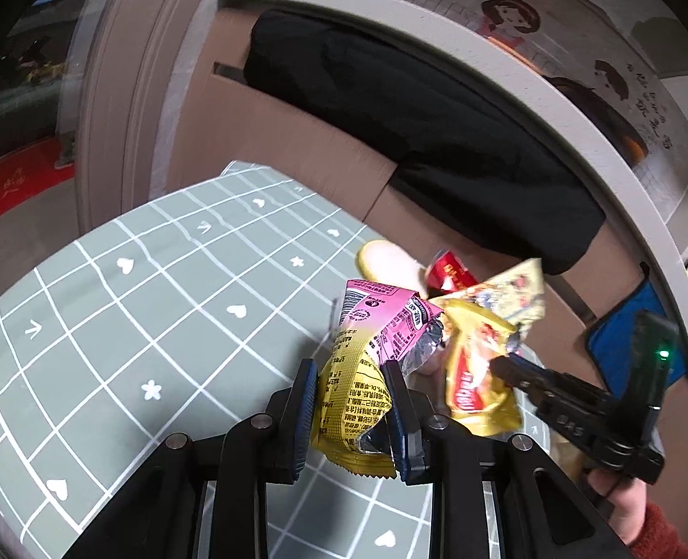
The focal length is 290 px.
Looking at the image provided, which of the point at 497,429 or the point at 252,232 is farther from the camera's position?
the point at 252,232

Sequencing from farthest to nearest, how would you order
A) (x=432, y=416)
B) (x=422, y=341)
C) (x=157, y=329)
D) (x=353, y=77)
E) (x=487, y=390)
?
(x=353, y=77) > (x=487, y=390) > (x=157, y=329) > (x=422, y=341) > (x=432, y=416)

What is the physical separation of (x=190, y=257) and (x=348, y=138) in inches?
11.94

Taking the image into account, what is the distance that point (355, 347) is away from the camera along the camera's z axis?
0.368ft

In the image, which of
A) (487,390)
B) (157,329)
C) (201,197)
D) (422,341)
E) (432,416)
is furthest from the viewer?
(201,197)

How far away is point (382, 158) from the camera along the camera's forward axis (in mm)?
403

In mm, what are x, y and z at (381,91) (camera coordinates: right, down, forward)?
(51, -266, 336)

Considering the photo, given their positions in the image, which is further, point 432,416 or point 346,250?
point 346,250

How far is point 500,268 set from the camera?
15.85 inches

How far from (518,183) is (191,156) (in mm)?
640

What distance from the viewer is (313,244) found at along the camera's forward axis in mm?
336

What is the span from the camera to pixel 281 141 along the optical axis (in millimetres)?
449

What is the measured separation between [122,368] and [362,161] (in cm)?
40.7

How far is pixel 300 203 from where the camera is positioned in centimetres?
39.5

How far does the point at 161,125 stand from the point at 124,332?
559 millimetres

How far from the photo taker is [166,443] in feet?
0.194

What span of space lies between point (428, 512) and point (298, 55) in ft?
1.910

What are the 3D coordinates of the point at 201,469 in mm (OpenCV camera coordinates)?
(-40, 52, 59)

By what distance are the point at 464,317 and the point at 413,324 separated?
0.118 meters

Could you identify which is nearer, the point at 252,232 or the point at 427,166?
the point at 252,232

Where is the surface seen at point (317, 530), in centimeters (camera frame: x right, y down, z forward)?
(-1.7, 15.3, 12.3)

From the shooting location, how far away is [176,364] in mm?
162

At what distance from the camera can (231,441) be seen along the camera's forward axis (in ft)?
0.210
